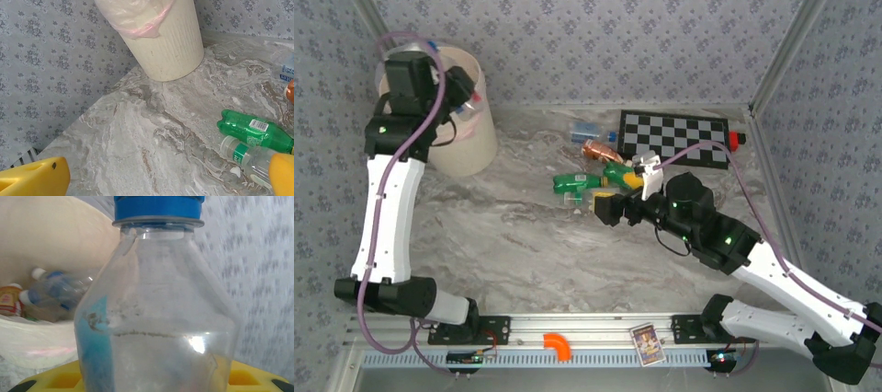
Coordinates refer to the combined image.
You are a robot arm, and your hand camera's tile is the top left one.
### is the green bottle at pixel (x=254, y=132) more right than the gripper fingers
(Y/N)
Y

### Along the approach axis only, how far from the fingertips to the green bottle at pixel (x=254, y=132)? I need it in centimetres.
Approx. 23.3 centimetres

